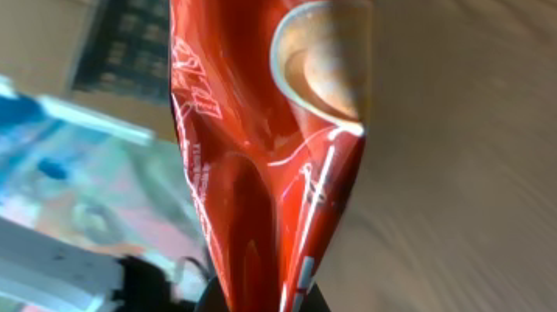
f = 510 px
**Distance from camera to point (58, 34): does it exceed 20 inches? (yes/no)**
yes

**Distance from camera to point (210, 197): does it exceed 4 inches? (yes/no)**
no

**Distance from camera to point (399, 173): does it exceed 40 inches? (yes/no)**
no

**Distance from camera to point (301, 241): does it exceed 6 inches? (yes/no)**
no

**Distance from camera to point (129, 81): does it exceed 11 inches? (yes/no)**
yes

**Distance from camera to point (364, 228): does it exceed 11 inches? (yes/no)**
yes

